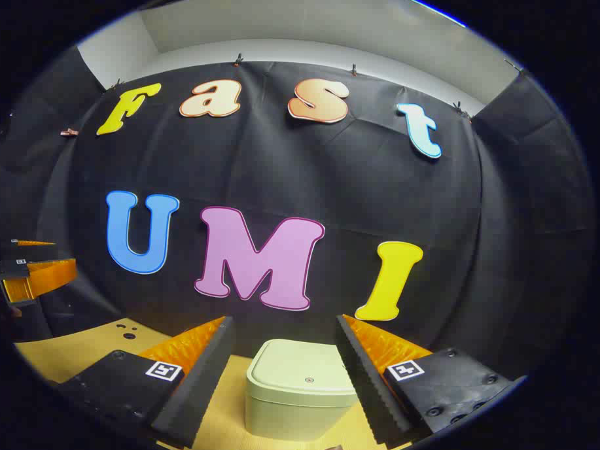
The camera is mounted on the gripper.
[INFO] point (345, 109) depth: 22 inches
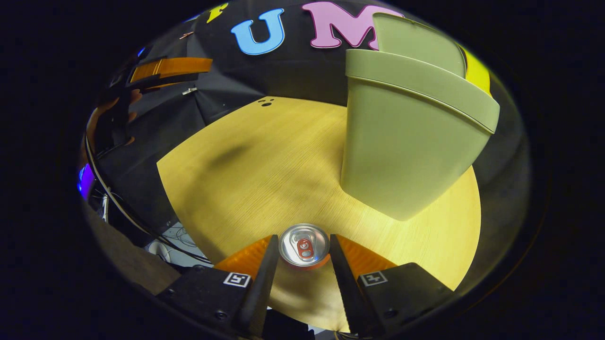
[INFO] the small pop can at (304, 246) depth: 5 inches
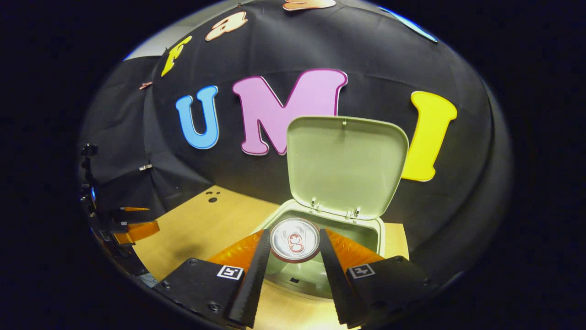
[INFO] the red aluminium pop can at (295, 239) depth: 5 inches
